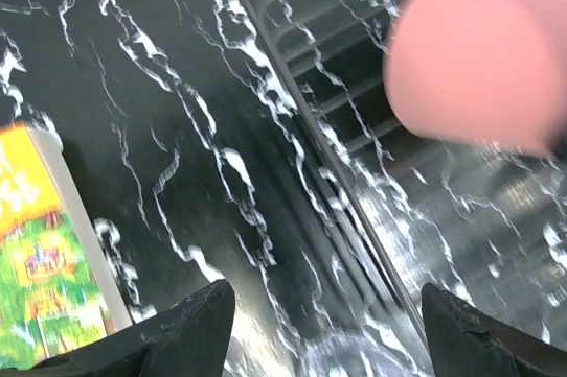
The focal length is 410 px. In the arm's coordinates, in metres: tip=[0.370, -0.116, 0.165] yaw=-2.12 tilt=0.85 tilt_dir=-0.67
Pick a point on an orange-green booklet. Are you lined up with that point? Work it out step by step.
Orange-green booklet: pixel (60, 301)
Going straight down, the gripper lands at: (303, 261)
Offset right in the picture: about -0.155 m
Offset up in the picture: about -0.023 m
Picture right, in the arm's axes = (cos(yaw), sin(yaw)) = (cos(-2.12), sin(-2.12)) = (-0.522, -0.853)
Picture up, in the arm's axes = (-sin(yaw), cos(yaw)) = (0.853, -0.522)
Move = offset right * picture right + offset up * picture up = -0.155 * (-0.522, -0.853) + (-0.023) * (0.853, -0.522) = (0.061, 0.144) m
Goal = tip + move = (0.370, -0.116) + (0.061, 0.144) = (0.431, 0.028) m
Length of the move = sqrt(0.061^2 + 0.144^2) = 0.156 m
Lined up (within 0.02 m)? 0.156 >= 0.02, so no
